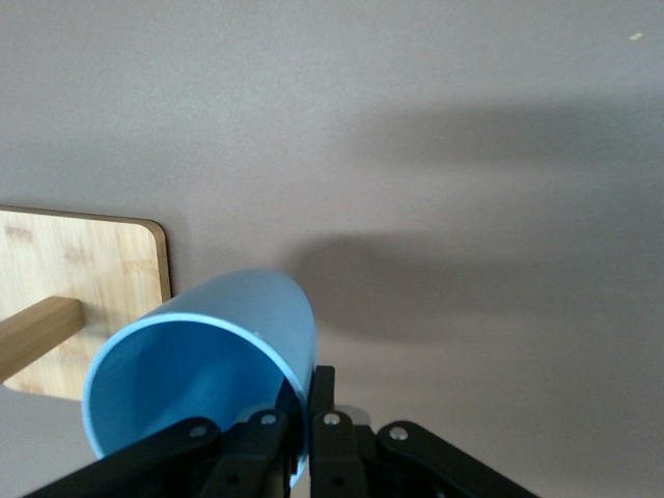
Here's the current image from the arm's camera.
Relative to the camera, the point at (384, 64) sits at a depth of 23 cm.
Along the camera's viewing axis, the point at (145, 47) is 24 cm out.
Of the pale wooden board at pixel (109, 268) and the cup at pixel (209, 358), nearest the camera position is the cup.
Of the point at (566, 121) and the point at (294, 424), the camera is farther from the point at (566, 121).
The point at (616, 178) appears at a camera distance of 23 cm.
